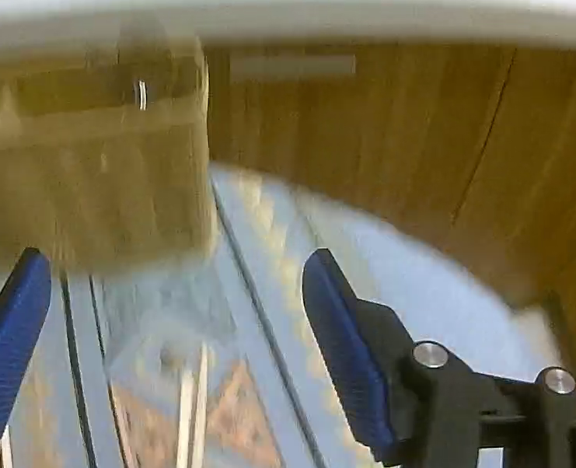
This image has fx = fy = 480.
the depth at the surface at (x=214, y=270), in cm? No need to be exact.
The depth is 35 cm.
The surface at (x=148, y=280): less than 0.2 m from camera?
No.
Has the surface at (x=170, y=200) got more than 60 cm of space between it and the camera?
No.
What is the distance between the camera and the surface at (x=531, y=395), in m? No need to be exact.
Roughly 0.08 m.
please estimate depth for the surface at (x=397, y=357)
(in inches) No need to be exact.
Approximately 4 in.
